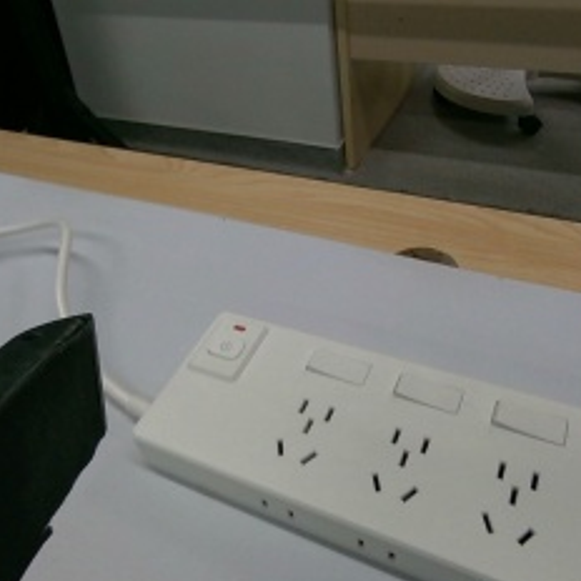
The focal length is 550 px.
1. If I flick the power strip sideways toward whichever left-or-right border of the image is farthest, does it go left or right?
[A] right
[B] left
B
2. If this image had been mistakenly mirrored left-to-right, on which side of the power strip would the power switch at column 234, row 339 appear, right or left?
[A] right
[B] left
A
3. If pixels are streamed from the bottom row upward, does the power switch arrive after the power strip?
[A] no
[B] yes
B
4. Scanning the photo from top to bottom, do you reach the power strip after the power switch?
[A] no
[B] yes
B
